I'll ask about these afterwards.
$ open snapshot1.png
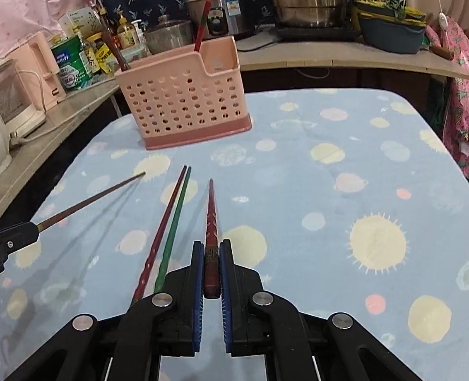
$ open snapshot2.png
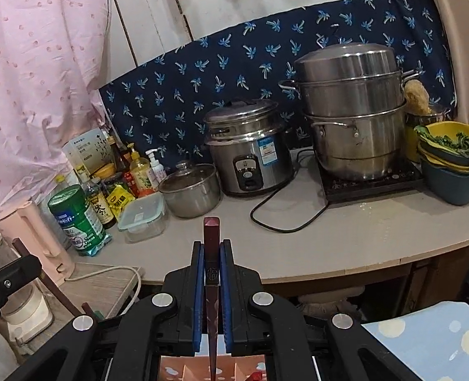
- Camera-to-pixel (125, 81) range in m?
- 0.936 metres.
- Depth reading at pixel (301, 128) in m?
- 0.934 metres.
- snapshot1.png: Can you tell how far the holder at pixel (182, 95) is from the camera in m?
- 0.354 metres.
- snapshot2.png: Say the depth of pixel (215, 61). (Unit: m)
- 0.845 metres.
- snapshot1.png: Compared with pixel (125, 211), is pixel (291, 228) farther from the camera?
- No.
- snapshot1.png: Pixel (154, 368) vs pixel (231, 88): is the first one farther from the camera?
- No.
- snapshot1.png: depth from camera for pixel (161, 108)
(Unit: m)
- 0.367 metres.
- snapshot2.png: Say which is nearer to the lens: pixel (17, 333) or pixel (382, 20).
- Pixel (17, 333).
